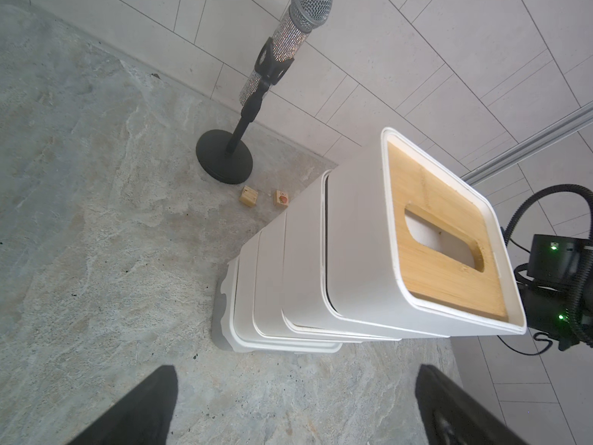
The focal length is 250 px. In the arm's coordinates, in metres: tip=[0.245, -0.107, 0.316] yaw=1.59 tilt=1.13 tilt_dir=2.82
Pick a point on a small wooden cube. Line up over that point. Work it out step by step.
Small wooden cube: pixel (249, 193)
Spot straight below the gripper: (154, 389)
Offset right in the image: about 0.082 m
Offset up in the image: about 0.303 m
Image right, in the arm's axes = (cos(yaw), sin(yaw)) = (cos(1.59), sin(1.59)) = (-0.019, 1.000)
Image up, in the arm's axes = (-sin(yaw), cos(yaw)) = (-1.000, -0.019)
Move = offset right * image right + offset up * image up = 0.082 * (-0.019, 1.000) + 0.303 * (-1.000, -0.019) = (-0.305, 0.076) m
Goal = tip + move = (0.245, -0.107) + (-0.305, 0.076) = (-0.060, -0.031) m
Distance to move = sqrt((-0.305)^2 + 0.076^2) = 0.314 m
Lined up to begin with (within 0.02 m)? 0.314 >= 0.02, so no
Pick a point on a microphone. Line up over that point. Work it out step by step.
Microphone: pixel (305, 16)
Spot straight below the gripper: (154, 389)
Offset right in the image: about 0.024 m
Offset up in the image: about 0.358 m
Image right, in the arm's axes = (cos(yaw), sin(yaw)) = (cos(1.59), sin(1.59)) = (-0.019, 1.000)
Image up, in the arm's axes = (-sin(yaw), cos(yaw)) = (-1.000, -0.019)
Move = offset right * image right + offset up * image up = 0.024 * (-0.019, 1.000) + 0.358 * (-1.000, -0.019) = (-0.358, 0.017) m
Goal = tip + move = (0.245, -0.107) + (-0.358, 0.017) = (-0.113, -0.090) m
Distance to move = sqrt((-0.358)^2 + 0.017^2) = 0.358 m
Lined up to begin with (within 0.02 m)? 0.358 >= 0.02, so no
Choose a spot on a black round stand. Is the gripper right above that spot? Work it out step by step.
Black round stand: pixel (229, 168)
Spot straight below the gripper: (154, 389)
Offset right in the image: about 0.036 m
Offset up in the image: about 0.342 m
Image right, in the arm's axes = (cos(yaw), sin(yaw)) = (cos(1.59), sin(1.59)) = (-0.019, 1.000)
Image up, in the arm's axes = (-sin(yaw), cos(yaw)) = (-1.000, -0.019)
Move = offset right * image right + offset up * image up = 0.036 * (-0.019, 1.000) + 0.342 * (-1.000, -0.019) = (-0.343, 0.030) m
Goal = tip + move = (0.245, -0.107) + (-0.343, 0.030) = (-0.098, -0.077) m
Distance to move = sqrt((-0.343)^2 + 0.030^2) = 0.344 m
Lined up (within 0.02 m)? 0.344 >= 0.02, so no
